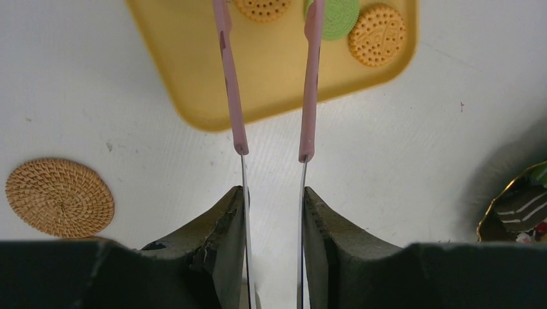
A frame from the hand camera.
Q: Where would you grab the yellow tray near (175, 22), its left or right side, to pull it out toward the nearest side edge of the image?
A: Left
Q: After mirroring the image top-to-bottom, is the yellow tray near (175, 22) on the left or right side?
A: Left
